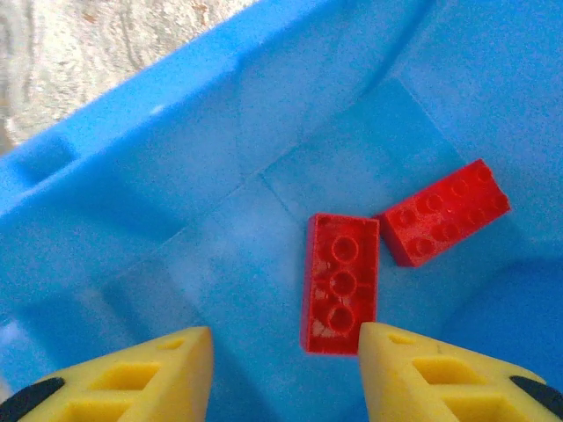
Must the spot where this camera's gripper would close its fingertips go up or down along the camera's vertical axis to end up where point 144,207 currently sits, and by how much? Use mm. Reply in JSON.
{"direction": "up", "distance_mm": 37}

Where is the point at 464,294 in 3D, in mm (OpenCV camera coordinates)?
(100, 46, 188)

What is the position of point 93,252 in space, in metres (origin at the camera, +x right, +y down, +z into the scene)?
(-0.068, 0.015, 0.122)

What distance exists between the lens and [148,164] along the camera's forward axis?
94mm

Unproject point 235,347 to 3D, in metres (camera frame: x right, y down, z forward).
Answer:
(-0.024, 0.069, 0.172)

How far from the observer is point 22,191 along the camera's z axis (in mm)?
71

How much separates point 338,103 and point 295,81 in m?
0.07

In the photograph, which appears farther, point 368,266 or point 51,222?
point 368,266

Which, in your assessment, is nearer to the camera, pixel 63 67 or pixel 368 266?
pixel 368 266

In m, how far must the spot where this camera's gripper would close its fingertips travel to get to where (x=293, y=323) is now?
0.09

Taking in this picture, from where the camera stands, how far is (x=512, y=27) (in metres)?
0.14

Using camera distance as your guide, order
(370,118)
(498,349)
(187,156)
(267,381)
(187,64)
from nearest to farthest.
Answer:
(187,64) → (187,156) → (498,349) → (267,381) → (370,118)

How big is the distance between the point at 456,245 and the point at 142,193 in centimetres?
16.6

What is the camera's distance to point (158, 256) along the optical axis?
0.573ft

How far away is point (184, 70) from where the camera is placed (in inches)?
3.11

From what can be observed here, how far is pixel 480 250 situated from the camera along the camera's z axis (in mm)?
193

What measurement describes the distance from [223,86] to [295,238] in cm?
11.0

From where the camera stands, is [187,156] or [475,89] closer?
[187,156]

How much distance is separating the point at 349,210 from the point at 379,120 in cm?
5.6

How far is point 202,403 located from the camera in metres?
0.08

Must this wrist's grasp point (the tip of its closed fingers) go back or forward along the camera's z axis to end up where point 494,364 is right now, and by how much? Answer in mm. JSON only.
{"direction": "back", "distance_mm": 26}

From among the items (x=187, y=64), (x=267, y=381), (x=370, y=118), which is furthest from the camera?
(x=370, y=118)

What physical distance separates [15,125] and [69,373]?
169 millimetres

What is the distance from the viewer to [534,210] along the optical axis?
0.18m

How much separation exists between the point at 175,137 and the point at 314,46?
0.164ft

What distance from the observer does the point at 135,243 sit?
0.477 ft

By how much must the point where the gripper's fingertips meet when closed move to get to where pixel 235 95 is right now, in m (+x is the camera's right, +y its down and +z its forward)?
(-0.014, -0.067, 0.001)
